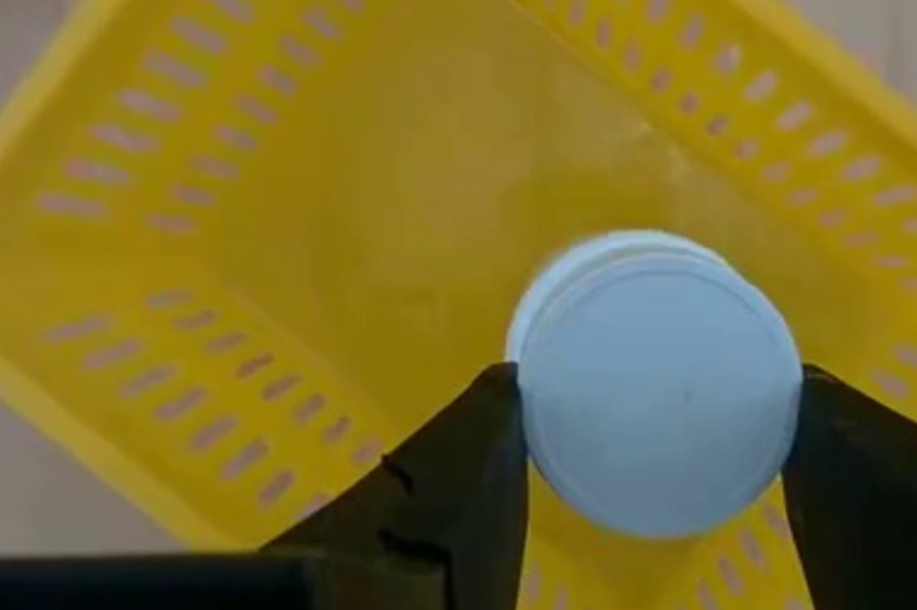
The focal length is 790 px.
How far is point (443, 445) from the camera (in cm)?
7.8
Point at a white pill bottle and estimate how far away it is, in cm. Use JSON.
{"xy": [655, 385], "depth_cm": 8.8}
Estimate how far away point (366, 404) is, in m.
0.16
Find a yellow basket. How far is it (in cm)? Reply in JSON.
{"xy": [229, 185], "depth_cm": 15.0}
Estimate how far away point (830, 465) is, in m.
0.08
